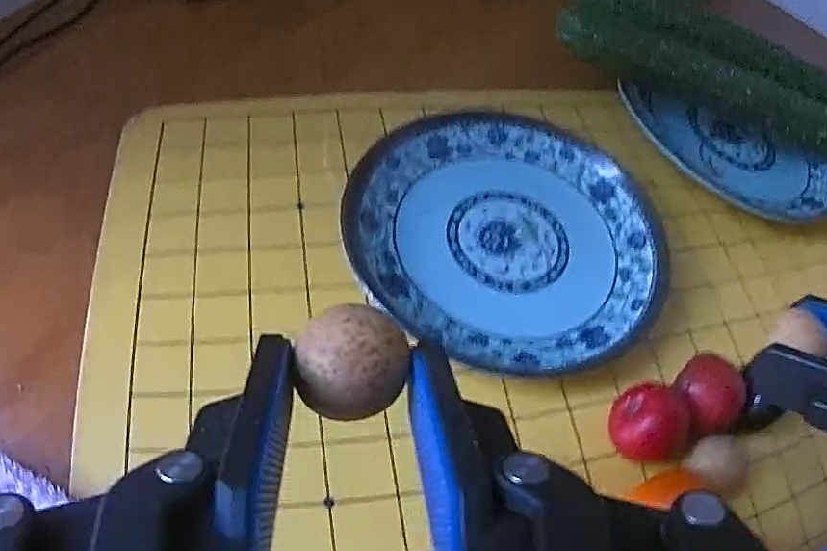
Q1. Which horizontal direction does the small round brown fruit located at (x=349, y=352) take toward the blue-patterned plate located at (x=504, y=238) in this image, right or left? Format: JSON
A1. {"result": "right"}

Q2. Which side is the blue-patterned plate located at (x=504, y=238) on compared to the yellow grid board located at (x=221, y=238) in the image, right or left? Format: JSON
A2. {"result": "right"}

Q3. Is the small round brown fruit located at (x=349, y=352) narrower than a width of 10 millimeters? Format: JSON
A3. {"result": false}

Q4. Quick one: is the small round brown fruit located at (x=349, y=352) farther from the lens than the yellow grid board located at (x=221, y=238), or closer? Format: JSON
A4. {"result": "closer"}

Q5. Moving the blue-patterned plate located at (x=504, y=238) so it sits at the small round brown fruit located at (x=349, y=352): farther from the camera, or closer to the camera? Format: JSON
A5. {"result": "closer"}

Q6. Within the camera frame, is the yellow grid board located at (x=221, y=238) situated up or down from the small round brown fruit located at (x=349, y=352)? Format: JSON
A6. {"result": "up"}

